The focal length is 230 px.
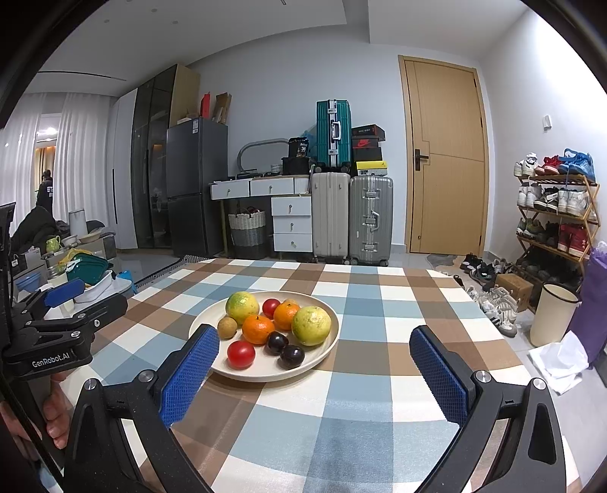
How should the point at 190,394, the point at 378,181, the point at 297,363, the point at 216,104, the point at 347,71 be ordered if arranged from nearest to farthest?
the point at 190,394
the point at 297,363
the point at 378,181
the point at 347,71
the point at 216,104

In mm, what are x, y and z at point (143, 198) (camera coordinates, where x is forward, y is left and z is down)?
(2450, 2314, -868)

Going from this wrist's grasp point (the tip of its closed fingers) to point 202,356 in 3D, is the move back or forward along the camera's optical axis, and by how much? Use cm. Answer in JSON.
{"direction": "back", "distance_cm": 4.2}

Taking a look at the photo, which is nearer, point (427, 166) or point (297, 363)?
point (297, 363)

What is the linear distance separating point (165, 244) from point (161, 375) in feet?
10.484

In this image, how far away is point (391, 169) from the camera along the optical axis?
2212 millimetres

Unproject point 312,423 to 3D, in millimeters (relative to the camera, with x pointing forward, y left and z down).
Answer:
(173, 2, 144)

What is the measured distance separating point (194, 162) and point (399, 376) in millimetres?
2506

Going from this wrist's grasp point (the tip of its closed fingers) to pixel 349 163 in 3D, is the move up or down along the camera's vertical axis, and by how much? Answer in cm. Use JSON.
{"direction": "up", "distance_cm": 89.4}

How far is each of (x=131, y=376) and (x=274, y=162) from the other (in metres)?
2.490

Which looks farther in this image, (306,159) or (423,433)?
(306,159)

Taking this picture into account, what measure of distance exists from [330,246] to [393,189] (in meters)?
0.974

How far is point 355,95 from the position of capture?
200.8cm

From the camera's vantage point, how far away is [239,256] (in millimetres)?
2233

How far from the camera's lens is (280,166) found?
2155 mm

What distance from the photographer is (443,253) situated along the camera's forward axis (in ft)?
7.808

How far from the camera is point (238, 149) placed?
242.4 cm

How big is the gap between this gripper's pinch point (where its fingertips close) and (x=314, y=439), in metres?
0.116

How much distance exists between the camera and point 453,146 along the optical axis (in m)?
1.986

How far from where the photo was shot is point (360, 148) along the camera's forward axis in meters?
1.843

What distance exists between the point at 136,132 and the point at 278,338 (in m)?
3.662

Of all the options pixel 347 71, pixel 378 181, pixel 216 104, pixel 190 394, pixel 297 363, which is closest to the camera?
pixel 190 394

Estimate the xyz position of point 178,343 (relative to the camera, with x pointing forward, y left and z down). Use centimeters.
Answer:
(27.2, 19.1, 11.3)

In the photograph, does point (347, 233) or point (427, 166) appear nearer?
point (347, 233)

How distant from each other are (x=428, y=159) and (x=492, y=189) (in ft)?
2.889

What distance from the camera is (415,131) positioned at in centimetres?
202.3

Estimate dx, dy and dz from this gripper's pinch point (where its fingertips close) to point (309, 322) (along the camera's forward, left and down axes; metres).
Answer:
(0.137, 0.007, 0.033)
